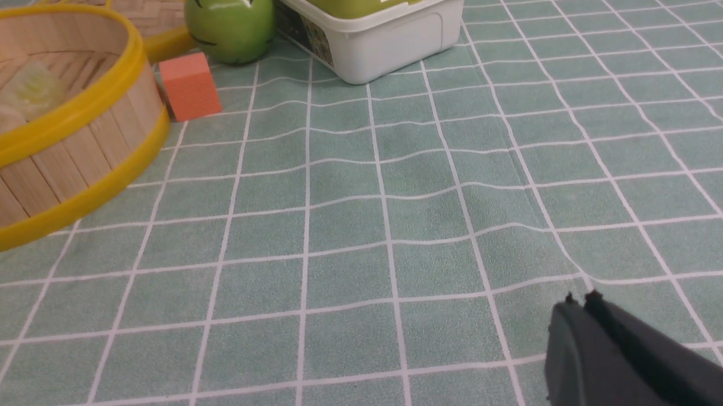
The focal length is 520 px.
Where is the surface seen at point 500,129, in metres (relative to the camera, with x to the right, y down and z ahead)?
(0.099, -0.053, 0.371)

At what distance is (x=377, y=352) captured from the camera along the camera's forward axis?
0.246 m

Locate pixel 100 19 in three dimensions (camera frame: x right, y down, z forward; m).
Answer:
(-0.205, -0.144, 0.423)

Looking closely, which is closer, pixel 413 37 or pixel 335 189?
pixel 335 189

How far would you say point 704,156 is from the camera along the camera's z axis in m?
0.330

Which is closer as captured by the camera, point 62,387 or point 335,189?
point 62,387

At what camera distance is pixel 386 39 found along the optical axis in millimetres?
411

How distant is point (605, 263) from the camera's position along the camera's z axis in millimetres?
273

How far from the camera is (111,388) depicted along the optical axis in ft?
0.808

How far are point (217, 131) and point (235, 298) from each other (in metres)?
0.164

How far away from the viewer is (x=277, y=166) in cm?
36.0

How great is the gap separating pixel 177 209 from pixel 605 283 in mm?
253

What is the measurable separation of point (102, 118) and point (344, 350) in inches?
8.28

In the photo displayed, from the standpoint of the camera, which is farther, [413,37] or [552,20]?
[552,20]

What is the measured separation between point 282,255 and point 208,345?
64 millimetres

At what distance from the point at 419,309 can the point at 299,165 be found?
143mm

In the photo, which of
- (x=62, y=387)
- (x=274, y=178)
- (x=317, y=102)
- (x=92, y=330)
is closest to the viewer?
(x=62, y=387)

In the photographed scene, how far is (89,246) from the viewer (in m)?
0.317

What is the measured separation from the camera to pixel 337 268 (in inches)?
11.30

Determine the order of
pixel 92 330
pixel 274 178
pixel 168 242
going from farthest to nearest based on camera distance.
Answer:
pixel 274 178
pixel 168 242
pixel 92 330

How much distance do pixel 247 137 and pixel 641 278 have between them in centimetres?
27.3

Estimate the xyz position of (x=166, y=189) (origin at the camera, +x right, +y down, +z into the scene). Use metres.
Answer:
(-0.129, -0.009, 0.352)

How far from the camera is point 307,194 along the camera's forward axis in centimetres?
33.5
